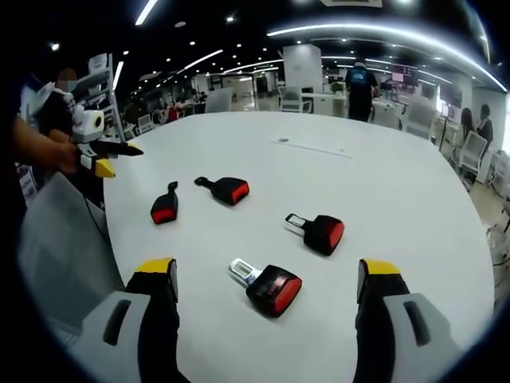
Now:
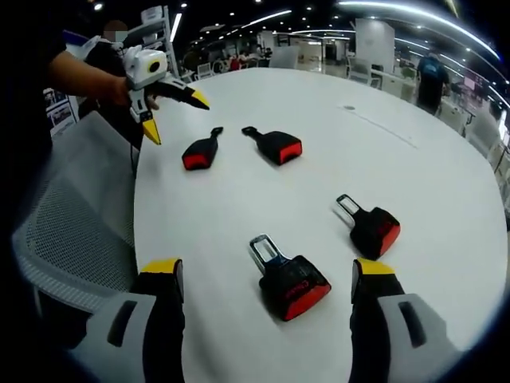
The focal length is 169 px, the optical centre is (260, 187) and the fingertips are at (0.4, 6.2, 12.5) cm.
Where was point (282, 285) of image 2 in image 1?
[263, 288]
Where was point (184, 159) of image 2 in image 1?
[153, 216]
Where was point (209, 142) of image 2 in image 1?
[169, 197]
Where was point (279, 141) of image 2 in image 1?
[229, 186]
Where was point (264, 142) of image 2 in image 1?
[217, 188]
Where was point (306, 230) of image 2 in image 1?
[268, 248]
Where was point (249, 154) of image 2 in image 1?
[206, 201]
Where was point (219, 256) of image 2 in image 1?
[206, 284]
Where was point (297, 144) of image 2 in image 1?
[244, 185]
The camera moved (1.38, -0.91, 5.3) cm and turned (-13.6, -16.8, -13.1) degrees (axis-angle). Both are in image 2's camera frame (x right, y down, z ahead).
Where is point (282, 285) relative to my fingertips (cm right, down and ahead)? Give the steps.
In image 1: (263, 288)
Lens distortion: significant, but it mostly cancels in the depth
Corrected for the turn = (263, 288) rotated by (13.6, 16.8, 13.1) degrees = (294, 245)
Disparity in y = 245 − 285 = -40 px
Pixels from centre = 245 − 187 = 58 px
Depth = (focal length × move down − pixels from centre × move ahead) ÷ disparity = (169 × (-0.91) − 58 × 5.3) ÷ (-40) = (-153.79 − 307.4) ÷ (-40) = -461.19 ÷ (-40) = 11.5 cm
Right of the camera ≈ 1.7 cm
Down from the camera ≈ 7.6 cm
Offset = (right, down, depth) − fingertips = (1.7, 7.6, 11.5) − (0.4, 6.2, 12.5) = (1.3, 1.4, -1.0) cm
Between the fingers? maybe
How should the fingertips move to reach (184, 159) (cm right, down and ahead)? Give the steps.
In image 1: (153, 216)
Lens distortion: too large to triangulate
Depth by eye ≈ 26.9 cm
Right of the camera ≈ -13.2 cm
Down from the camera ≈ -4.8 cm
Offset = (right, down, depth) − fingertips = (-13.2, -4.8, 26.9) − (0.4, 6.2, 12.5) = (-13.6, -11.0, 14.4) cm
Between the fingers? no
